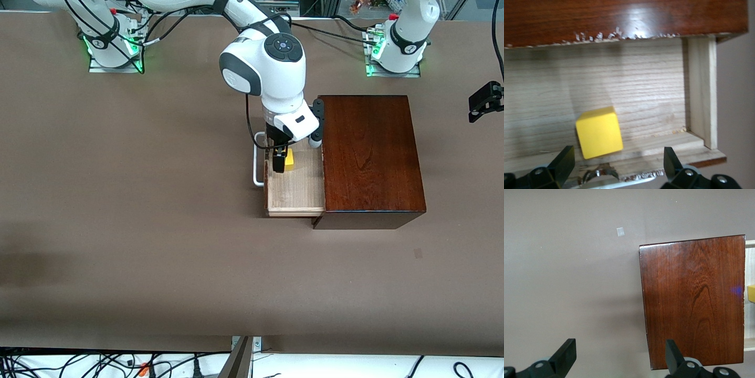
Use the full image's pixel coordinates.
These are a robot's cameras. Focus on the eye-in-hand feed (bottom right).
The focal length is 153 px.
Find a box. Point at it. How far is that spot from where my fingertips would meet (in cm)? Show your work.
Where the fingertips would meet: pixel (621, 342), depth ≈ 16.4 cm
Box: pixel (692, 303), depth ≈ 39.1 cm
Ahead = object depth - fingertip depth = 39.1 - 16.4 = 22.7 cm
Right of the fingertips ≈ 17.0 cm
Down from the fingertips ≈ -1.5 cm
Total distance = √(ahead² + right² + down²) = √(22.7² + 17.0² + (-1.5)²) = 28.4 cm
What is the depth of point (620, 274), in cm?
59.5
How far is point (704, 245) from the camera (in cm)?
36.8
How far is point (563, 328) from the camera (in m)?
0.64
